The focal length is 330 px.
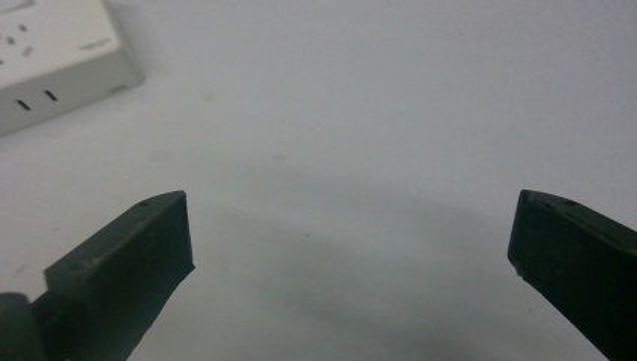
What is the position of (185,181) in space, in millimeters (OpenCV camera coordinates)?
(-61, 1, 151)

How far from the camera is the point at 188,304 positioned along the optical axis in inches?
4.83

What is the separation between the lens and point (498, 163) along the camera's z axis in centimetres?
15.4

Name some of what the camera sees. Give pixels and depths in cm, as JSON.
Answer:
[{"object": "power strip", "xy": [51, 60], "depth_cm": 16.0}]

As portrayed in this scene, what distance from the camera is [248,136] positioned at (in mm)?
165

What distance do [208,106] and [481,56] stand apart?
162mm

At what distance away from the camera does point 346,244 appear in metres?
0.13

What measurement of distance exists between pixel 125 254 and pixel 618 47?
0.900ft

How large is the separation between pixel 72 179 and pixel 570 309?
0.19m

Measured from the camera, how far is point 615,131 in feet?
0.54

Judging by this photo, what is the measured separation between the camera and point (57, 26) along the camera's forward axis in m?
0.18

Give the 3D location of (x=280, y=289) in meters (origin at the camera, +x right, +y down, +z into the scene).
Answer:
(-0.014, 0.042, 0.125)

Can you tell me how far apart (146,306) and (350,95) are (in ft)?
0.47

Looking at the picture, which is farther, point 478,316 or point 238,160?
point 238,160

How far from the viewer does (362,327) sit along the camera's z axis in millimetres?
118

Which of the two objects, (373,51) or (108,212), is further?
(373,51)

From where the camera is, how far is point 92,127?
0.557ft
